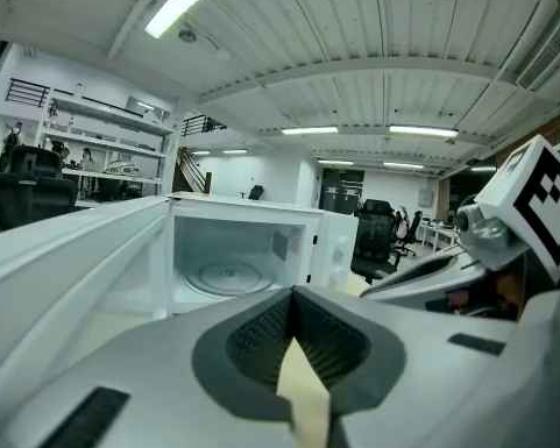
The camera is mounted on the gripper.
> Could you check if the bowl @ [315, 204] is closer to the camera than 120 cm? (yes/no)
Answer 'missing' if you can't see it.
missing
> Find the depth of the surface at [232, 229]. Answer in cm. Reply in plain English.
Looking through the camera, the surface at [232, 229] is about 62.2 cm away.
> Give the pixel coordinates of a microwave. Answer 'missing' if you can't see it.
[228, 251]
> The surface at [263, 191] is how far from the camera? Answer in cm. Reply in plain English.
The camera is separated from the surface at [263, 191] by 521.7 cm.
